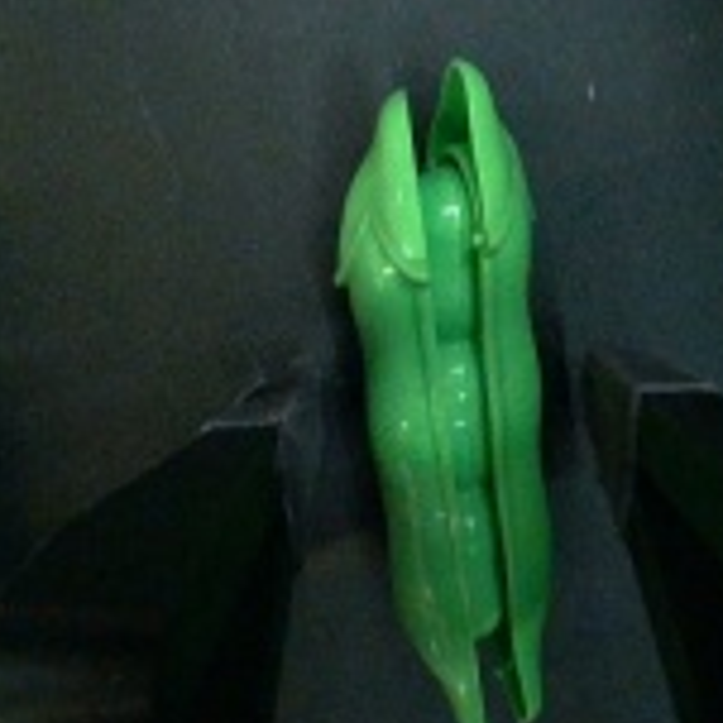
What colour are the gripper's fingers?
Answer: Black
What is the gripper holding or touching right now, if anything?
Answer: Nothing, as far as I can see
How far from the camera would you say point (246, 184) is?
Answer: Roughly 154 millimeters
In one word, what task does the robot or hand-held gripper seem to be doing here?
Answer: Grasping
